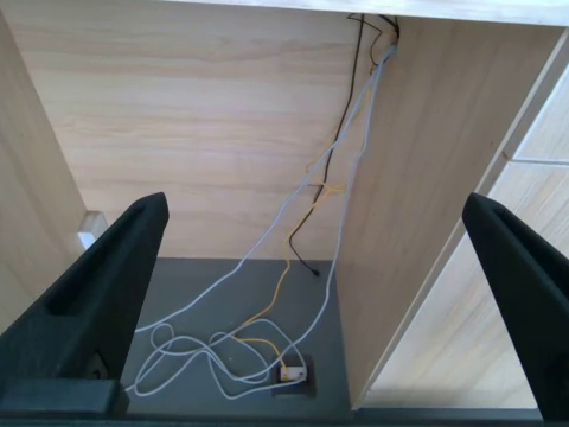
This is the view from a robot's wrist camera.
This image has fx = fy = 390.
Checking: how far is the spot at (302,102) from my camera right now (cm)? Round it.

87 cm

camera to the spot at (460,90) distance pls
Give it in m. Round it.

0.50 m

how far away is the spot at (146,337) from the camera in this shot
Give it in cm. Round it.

107 cm

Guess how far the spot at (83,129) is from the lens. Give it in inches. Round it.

36 in

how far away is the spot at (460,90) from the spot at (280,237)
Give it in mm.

744 mm

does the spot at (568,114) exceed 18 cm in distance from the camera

Yes

